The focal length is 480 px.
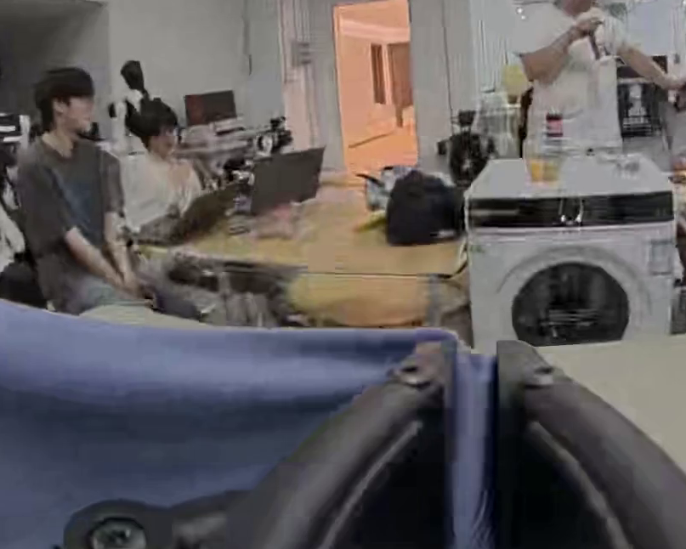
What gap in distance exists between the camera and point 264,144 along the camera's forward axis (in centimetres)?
382.3

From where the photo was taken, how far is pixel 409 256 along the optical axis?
1255 millimetres

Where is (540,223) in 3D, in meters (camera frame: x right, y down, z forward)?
(0.525, -0.123, 1.219)

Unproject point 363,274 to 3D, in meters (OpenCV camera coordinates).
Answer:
(0.049, -0.001, 1.203)

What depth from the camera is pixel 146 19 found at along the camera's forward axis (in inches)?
187.98

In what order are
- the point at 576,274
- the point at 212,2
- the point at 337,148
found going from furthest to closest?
the point at 337,148
the point at 212,2
the point at 576,274

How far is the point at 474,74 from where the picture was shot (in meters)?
5.611

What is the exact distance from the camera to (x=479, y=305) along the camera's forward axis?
1391 mm

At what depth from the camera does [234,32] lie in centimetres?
588.6

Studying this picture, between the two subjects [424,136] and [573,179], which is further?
[424,136]

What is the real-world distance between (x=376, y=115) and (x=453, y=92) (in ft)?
3.795

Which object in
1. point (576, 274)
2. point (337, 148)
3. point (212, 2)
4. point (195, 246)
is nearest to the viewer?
point (576, 274)

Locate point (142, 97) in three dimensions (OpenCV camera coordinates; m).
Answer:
(-1.734, -1.333, 3.698)

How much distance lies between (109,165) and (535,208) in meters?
1.637

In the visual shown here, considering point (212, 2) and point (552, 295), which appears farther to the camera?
point (212, 2)

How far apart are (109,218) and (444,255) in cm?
134.2

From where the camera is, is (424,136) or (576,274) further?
(424,136)

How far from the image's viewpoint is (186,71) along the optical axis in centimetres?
536.7

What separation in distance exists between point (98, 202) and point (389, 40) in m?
5.284

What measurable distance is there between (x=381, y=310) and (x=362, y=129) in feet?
17.430

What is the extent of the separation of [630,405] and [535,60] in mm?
1429

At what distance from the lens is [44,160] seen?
5.224 feet

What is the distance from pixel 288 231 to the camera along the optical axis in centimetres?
149.6
